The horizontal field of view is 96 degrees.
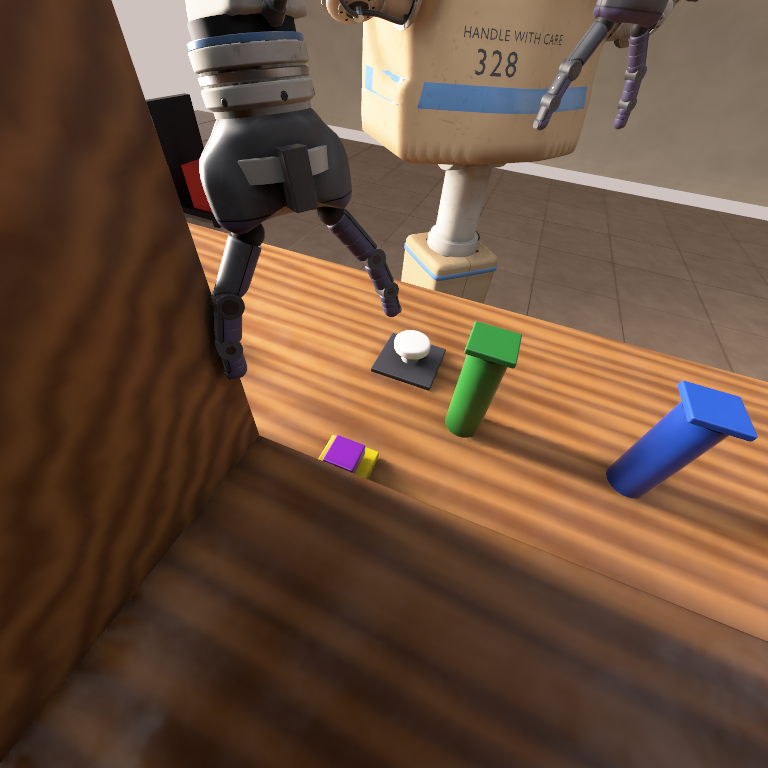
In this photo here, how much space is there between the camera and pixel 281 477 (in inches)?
13.40

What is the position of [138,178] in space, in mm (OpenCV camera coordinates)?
(-122, -102, 172)

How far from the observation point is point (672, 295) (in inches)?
101.71

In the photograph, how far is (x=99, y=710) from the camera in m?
0.22

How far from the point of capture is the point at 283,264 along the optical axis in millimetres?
687

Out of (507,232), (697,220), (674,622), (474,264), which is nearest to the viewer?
(674,622)

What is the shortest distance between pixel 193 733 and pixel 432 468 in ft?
0.93

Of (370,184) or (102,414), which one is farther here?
(370,184)

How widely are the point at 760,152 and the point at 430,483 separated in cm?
610.1

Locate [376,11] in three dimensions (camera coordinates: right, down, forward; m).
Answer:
(-0.010, -0.516, 0.480)

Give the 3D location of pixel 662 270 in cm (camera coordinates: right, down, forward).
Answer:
(228.9, -93.3, 284.7)

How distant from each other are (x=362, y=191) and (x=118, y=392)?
3905mm

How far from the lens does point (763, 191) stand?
4.10 m

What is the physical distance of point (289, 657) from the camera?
0.25 metres

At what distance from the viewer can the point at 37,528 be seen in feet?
0.59

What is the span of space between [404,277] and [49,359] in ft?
2.91

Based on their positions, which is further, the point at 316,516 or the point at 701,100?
the point at 701,100

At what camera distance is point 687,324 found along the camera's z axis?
2.34 metres

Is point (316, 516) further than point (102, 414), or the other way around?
point (316, 516)

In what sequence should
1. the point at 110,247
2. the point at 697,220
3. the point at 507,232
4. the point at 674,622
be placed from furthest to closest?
the point at 697,220
the point at 507,232
the point at 674,622
the point at 110,247

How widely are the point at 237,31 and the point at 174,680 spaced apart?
379 millimetres

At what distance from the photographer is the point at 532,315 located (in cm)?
227.6

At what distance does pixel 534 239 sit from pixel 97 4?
3.47 m
